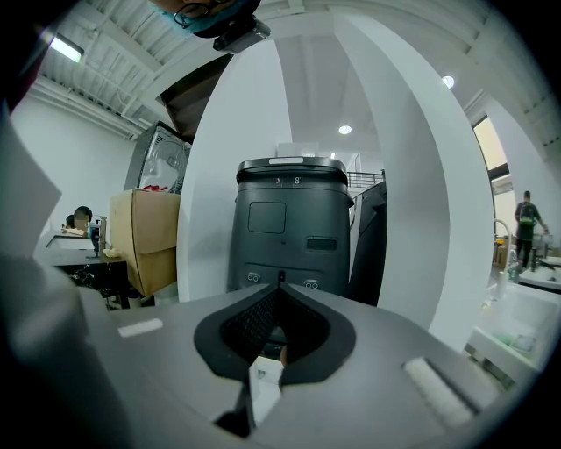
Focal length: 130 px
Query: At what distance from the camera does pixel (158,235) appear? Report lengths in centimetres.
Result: 45.8 cm
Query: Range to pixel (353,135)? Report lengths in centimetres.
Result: 454.3 cm
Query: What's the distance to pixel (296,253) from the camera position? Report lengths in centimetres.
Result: 49.7 cm
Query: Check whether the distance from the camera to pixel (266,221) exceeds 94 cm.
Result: no
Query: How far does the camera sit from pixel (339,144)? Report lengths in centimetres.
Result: 510.8 cm
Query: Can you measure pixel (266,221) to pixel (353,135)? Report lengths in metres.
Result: 6.162 m
